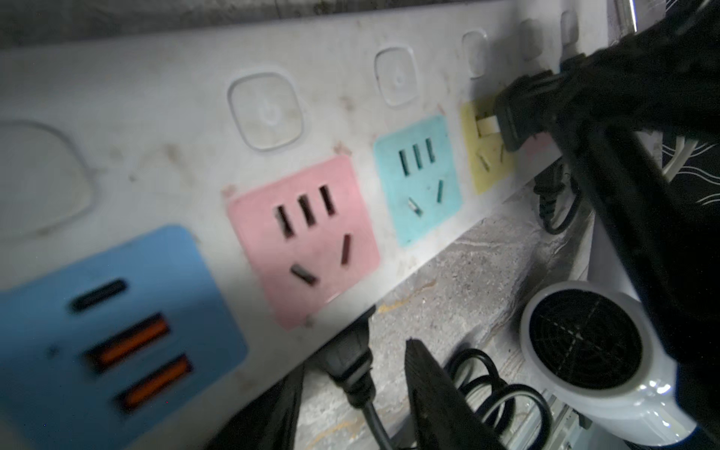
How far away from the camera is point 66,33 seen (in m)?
0.06

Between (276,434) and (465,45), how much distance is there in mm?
136

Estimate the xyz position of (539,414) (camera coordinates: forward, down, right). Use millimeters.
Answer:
(214, 160, 157)

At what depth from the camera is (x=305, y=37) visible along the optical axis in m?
0.07

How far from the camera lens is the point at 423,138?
0.09 m

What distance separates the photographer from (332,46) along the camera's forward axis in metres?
0.07

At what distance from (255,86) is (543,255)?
0.760 feet

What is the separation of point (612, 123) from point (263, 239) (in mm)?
118

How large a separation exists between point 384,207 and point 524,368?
20.5cm

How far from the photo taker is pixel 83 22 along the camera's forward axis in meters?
0.06

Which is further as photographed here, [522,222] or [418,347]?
[522,222]

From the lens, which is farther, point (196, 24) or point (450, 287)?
point (450, 287)

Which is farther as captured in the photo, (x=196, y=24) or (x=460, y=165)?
(x=460, y=165)

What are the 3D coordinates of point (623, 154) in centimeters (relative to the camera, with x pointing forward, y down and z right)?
(8.5, -1.8, 9.1)

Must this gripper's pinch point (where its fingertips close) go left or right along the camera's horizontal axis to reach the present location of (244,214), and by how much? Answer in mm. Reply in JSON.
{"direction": "left", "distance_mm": 26}

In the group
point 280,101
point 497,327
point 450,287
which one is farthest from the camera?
point 497,327

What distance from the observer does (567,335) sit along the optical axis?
163 mm

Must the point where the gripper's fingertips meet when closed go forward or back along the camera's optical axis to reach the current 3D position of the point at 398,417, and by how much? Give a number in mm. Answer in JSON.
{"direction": "forward", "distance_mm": 34}

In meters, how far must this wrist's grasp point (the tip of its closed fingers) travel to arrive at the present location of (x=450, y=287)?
0.07

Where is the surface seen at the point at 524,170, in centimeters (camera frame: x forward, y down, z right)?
(12.6, -2.0, 8.5)

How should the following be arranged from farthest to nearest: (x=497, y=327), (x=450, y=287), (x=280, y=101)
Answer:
(x=497, y=327)
(x=450, y=287)
(x=280, y=101)

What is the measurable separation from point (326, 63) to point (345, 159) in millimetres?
24

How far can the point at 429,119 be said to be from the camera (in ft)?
0.29

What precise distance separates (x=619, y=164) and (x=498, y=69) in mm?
55

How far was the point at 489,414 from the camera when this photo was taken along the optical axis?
0.13 meters

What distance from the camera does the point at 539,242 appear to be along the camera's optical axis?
0.20 metres

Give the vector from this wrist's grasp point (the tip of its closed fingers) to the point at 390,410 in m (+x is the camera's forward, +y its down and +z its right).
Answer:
(0.030, 0.042, 0.018)
